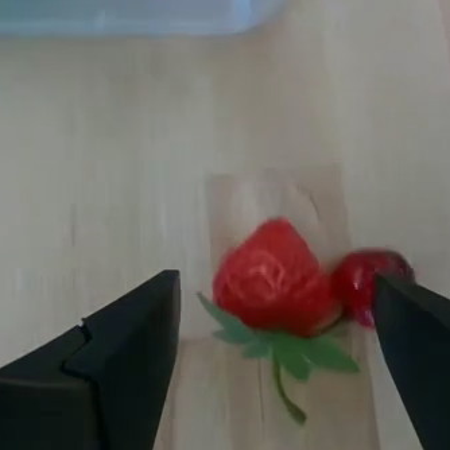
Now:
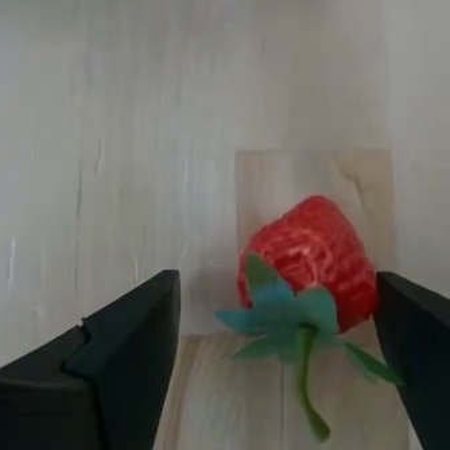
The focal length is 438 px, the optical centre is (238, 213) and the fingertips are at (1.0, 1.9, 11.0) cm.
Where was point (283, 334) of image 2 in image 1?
[255, 342]
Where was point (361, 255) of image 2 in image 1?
[313, 265]
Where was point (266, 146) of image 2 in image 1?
[230, 170]
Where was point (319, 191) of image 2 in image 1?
[277, 209]
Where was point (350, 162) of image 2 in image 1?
[305, 179]
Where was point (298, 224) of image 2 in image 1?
[257, 246]
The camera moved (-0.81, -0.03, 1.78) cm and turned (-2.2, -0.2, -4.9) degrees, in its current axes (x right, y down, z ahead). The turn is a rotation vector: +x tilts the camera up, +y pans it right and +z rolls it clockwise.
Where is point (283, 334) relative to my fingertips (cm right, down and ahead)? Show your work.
In image 1: (255, 342)
Lens distortion: small
Corrected for the turn = (255, 342) rotated by (2.2, 0.2, 4.9) degrees = (246, 325)
Shift in x = 246 − 283 = -37 px
Pixels from centre = 246 − 238 = 8 px
Depth = (focal length × move right − pixels from centre × move ahead) ÷ shift = (438 × (-0.81) − 8 × 1.78) ÷ (-37) = (-354.78 − 14.24) ÷ (-37) = -369.02 ÷ (-37) = 10.0 cm
Right of the camera = (x − centre x) × depth ÷ focal length = (283 − 238) × 10.0 ÷ 438 = 1.0 cm
Down from the camera = (y − centre y) × depth ÷ focal length = (334 − 213) × 10.0 ÷ 438 = 2.8 cm
Offset = (right, down, depth) − fingertips = (1.0, 2.8, 10.0) − (1.0, 1.9, 11.0) = (0.0, 0.9, -1.0) cm
Between the fingers? yes
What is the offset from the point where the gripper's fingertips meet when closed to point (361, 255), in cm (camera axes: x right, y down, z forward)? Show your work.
In image 1: (313, 265)
Lens distortion: small
Corrected for the turn = (313, 265) rotated by (2.2, 0.2, 4.9) degrees = (310, 254)
Shift in x = 310 − 361 = -51 px
Pixels from centre = 310 − 238 = 72 px
Depth = (focal length × move right − pixels from centre × move ahead) ÷ shift = (438 × (-0.81) − 72 × 1.78) ÷ (-51) = (-354.78 − 128.16) ÷ (-51) = -482.94 ÷ (-51) = 9.5 cm
Right of the camera = (x − centre x) × depth ÷ focal length = (361 − 238) × 9.5 ÷ 438 = 2.7 cm
Down from the camera = (y − centre y) × depth ÷ focal length = (255 − 213) × 9.5 ÷ 438 = 0.9 cm
Offset = (right, down, depth) − fingertips = (2.7, 0.9, 9.5) − (1.0, 1.9, 11.0) = (1.7, -1.0, -1.5) cm
Between the fingers? maybe
